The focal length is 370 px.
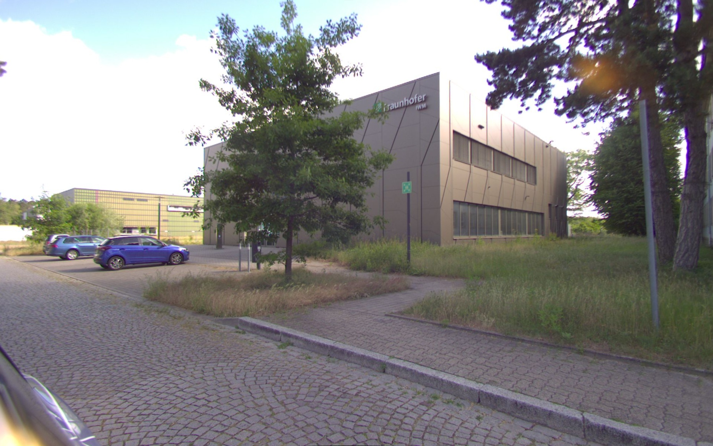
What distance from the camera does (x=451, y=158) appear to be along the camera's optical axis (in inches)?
842

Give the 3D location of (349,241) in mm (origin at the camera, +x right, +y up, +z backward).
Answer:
(-47, -523, -10177)

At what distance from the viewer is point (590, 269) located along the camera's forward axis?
12371 millimetres

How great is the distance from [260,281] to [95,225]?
67234 mm

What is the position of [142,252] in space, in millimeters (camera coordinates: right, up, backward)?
(-9641, -1409, -17158)

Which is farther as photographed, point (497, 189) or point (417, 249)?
point (497, 189)

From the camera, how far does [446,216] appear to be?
2079cm

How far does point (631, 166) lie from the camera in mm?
40028

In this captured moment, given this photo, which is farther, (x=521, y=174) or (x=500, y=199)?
(x=521, y=174)

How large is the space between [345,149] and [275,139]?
87.3 inches

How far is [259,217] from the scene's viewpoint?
8.74 metres

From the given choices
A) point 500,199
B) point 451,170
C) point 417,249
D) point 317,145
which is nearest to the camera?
point 317,145

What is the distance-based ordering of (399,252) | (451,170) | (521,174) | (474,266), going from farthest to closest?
(521,174), (451,170), (399,252), (474,266)

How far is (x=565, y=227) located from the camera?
41551 mm

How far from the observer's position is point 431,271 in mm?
12371

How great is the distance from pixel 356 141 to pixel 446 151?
42.6 ft

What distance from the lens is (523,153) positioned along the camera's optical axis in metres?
31.3

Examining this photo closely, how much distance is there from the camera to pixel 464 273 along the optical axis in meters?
11.7

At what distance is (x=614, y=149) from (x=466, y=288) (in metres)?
43.5

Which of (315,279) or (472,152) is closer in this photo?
(315,279)

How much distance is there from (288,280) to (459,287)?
4.49 meters

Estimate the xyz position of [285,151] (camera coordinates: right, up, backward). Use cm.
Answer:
(-153, 159, -868)

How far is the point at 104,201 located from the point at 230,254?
69223mm
